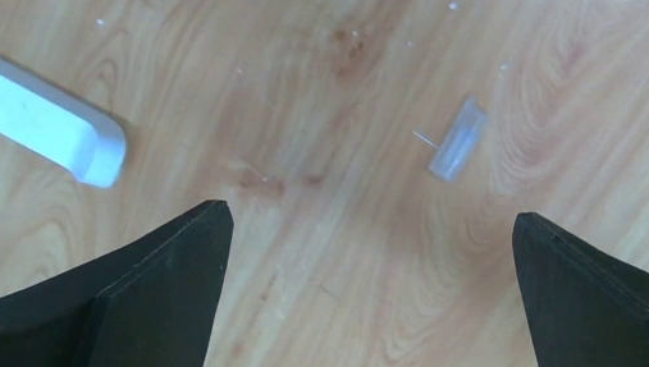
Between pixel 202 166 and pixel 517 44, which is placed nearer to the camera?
pixel 517 44

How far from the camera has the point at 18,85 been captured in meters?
0.291

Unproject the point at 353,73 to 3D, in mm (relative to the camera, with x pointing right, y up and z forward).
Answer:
(16, 57, 283)

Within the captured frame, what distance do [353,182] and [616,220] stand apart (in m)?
0.141

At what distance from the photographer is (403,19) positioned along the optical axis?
272mm

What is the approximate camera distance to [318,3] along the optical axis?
276mm

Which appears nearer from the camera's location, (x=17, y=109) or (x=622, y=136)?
(x=622, y=136)

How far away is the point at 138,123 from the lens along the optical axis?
0.308 m

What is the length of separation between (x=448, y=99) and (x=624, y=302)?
0.208 meters

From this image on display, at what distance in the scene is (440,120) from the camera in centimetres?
28.3

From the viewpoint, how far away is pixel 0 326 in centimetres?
7.1

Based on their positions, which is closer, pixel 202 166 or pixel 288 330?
pixel 202 166

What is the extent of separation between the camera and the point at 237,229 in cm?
31.7

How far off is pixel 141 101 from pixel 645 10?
0.865 feet

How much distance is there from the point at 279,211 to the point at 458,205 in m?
0.098

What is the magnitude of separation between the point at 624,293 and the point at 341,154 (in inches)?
8.55

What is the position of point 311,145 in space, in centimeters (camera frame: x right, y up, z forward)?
(-0.6, 2.1, 29.7)

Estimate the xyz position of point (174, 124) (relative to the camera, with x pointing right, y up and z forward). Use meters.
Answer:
(-0.080, 0.032, 0.305)

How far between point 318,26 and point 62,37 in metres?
0.138

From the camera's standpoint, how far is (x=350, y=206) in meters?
0.303

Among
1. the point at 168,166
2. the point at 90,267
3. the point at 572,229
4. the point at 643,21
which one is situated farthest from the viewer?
the point at 168,166

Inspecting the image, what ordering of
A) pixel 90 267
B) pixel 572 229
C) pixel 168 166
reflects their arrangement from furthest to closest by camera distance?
pixel 168 166 > pixel 572 229 > pixel 90 267

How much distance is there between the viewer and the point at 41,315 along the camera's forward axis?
3.08 inches
